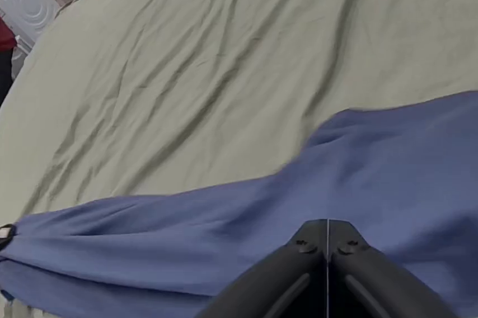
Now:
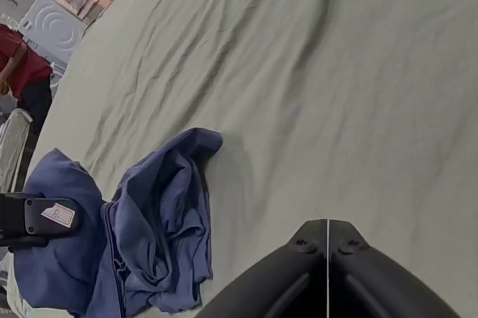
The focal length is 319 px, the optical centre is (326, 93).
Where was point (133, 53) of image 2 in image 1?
[116, 53]
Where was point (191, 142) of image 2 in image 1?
moved
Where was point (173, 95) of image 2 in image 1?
[164, 111]
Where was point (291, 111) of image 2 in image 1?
[297, 155]
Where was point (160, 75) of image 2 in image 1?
[148, 86]
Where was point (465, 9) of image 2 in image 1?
[467, 85]
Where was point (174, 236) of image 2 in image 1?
moved
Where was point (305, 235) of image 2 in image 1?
on the gripper
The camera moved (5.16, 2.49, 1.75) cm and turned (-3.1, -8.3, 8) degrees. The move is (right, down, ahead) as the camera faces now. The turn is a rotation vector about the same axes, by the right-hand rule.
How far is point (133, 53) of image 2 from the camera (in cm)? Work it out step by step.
Match in image 1: (116, 53)
Lens distortion: too large to triangulate
Depth by eye: about 56.2 cm
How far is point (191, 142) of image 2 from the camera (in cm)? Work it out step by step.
Match in image 1: it moved, so can't triangulate
Depth by eye: about 27.3 cm
